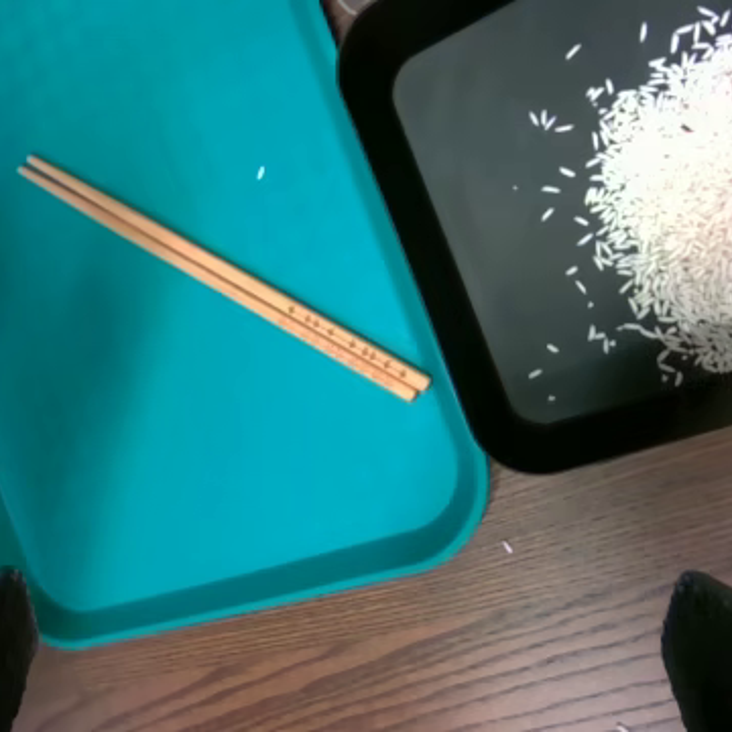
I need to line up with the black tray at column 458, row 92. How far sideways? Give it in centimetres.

right: 4.5

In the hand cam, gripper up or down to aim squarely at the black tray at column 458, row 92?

up

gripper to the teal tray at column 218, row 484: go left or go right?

left

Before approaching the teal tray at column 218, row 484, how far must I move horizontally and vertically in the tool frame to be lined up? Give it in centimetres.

left: 6.7, then down: 12.7

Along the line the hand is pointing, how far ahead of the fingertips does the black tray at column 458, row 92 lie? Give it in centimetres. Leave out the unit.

22.1

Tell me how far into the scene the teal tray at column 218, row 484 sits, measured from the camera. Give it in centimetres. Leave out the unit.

34.0

